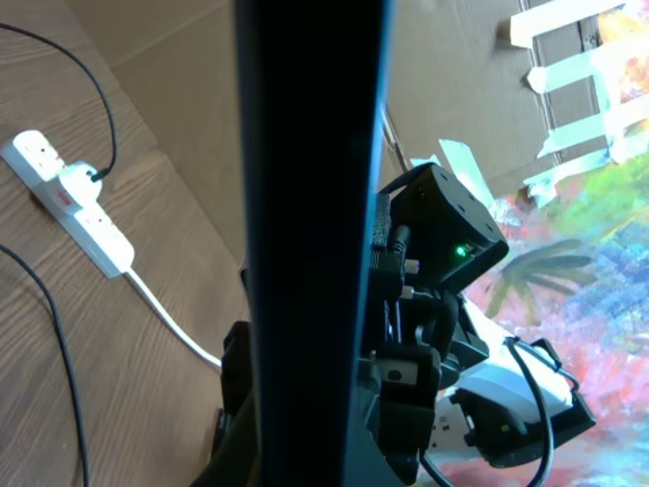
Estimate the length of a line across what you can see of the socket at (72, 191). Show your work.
Actual size ≈ 20.4 cm
Edge pixels: (22, 132), (132, 260)
Apparent size = sqrt((132 - 22)^2 + (260 - 132)^2) = 169 px
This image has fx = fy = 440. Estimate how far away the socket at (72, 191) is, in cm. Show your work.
Distance from the camera = focal length * actual size / apparent size = 440 * 20.4 / 169 = 53.1 cm
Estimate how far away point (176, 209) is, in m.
0.86
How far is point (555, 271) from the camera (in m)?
1.09
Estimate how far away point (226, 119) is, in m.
0.90
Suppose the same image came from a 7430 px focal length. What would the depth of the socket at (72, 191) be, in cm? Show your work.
Distance from the camera = focal length * actual size / apparent size = 7430 * 20.4 / 169 = 896.9 cm
